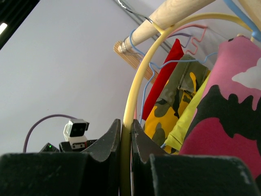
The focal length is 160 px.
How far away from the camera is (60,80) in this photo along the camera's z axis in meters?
0.691

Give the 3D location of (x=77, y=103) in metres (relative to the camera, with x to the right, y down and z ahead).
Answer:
(-0.240, 0.019, 0.721)

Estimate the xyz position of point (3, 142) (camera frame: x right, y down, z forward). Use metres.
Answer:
(-0.542, 0.182, 0.676)

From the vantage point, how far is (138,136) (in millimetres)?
98

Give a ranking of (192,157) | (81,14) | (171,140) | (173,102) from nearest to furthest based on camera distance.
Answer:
(192,157)
(171,140)
(173,102)
(81,14)

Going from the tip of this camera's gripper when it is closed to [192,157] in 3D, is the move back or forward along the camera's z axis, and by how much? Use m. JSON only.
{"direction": "back", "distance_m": 0.116}

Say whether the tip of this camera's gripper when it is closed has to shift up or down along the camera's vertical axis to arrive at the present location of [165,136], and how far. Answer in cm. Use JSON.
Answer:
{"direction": "down", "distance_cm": 7.5}

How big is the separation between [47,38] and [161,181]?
0.769 m

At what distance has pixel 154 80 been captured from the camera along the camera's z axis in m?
0.619

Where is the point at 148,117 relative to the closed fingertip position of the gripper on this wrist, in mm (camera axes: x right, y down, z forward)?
(51, 28, 277)

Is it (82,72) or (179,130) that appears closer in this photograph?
(179,130)

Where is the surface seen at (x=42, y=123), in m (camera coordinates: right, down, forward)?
(-0.384, 0.105, 0.692)

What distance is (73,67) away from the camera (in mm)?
697

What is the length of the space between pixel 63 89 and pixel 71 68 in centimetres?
9.9

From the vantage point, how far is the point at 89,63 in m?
0.710

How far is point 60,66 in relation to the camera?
0.685 meters

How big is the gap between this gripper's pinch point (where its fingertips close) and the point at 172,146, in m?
0.238

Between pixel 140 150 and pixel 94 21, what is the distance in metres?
0.732

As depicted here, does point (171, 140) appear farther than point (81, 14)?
No

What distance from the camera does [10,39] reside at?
0.629m

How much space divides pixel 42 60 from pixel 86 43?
0.200 meters

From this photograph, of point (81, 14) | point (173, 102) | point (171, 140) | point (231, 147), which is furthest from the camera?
point (81, 14)

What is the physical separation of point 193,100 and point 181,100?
4.2cm

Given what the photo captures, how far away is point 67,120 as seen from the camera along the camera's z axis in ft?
2.347

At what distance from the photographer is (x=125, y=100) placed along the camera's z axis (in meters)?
0.771

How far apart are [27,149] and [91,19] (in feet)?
2.088

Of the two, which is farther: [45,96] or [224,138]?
[45,96]
